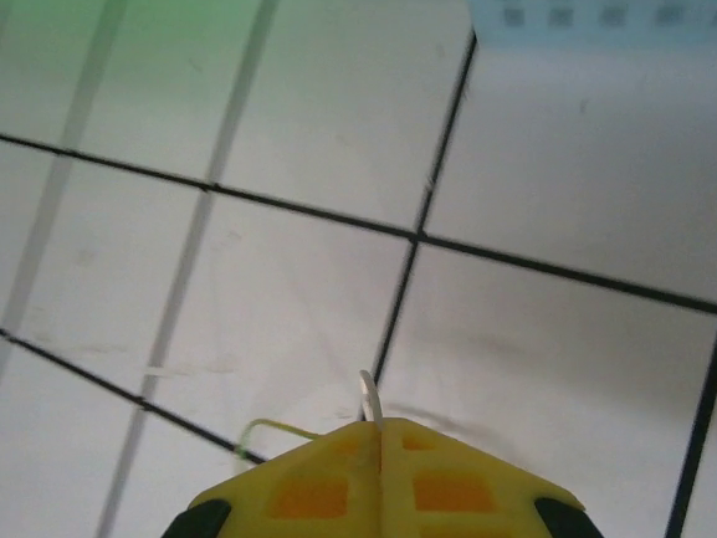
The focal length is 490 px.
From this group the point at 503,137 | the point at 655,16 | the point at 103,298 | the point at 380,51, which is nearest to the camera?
the point at 655,16

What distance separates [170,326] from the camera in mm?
217

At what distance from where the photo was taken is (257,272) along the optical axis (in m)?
0.205

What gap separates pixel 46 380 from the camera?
0.241m

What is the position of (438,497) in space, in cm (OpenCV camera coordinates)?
(1.2, 3.3, 7.1)

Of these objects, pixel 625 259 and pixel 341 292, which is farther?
pixel 341 292

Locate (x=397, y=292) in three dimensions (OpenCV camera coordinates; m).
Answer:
(0.014, 0.009, 0.181)

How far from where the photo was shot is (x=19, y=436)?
9.55 inches

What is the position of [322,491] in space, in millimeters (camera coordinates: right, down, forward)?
(-5, 32, 72)

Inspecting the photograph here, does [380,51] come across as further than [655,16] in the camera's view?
Yes

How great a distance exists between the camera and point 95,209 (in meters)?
0.246

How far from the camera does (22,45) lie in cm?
28.7

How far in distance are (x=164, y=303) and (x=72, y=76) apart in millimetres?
146

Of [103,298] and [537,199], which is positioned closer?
[537,199]

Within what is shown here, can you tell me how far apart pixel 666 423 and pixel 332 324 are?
11.4 centimetres

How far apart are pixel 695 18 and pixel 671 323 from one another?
89 millimetres

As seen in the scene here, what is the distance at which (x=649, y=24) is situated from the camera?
14.5 centimetres

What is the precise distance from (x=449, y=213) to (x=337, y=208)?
4.5 cm

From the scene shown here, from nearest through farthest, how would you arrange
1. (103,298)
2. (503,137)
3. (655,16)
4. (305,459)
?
(305,459), (655,16), (503,137), (103,298)

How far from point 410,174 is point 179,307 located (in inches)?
4.57

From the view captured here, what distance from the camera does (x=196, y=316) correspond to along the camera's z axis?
0.699 ft

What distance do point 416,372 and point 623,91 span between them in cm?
11.8

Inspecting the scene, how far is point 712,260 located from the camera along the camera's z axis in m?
0.145
